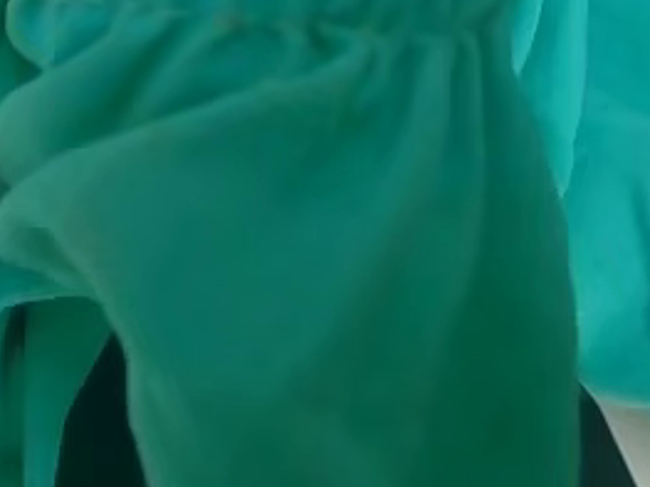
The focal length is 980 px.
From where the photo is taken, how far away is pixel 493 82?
7.2 cm

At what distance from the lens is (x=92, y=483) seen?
65 millimetres

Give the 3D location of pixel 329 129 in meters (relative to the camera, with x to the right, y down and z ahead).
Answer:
(0.000, -0.008, 0.066)

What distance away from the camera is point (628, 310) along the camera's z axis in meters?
0.133

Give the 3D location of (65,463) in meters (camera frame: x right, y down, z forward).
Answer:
(-0.017, 0.014, 0.065)

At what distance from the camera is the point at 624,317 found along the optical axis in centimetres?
13.3

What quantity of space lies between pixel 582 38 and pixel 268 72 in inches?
2.97

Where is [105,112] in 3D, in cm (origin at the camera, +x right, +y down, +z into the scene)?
(-1.5, -0.9, 6.5)

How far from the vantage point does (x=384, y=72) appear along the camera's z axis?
69mm

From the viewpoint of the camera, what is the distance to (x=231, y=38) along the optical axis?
67mm

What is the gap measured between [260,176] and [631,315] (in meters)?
0.083

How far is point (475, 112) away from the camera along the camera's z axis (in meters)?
0.070

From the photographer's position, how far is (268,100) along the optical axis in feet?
0.212

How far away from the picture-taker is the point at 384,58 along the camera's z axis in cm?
6.9
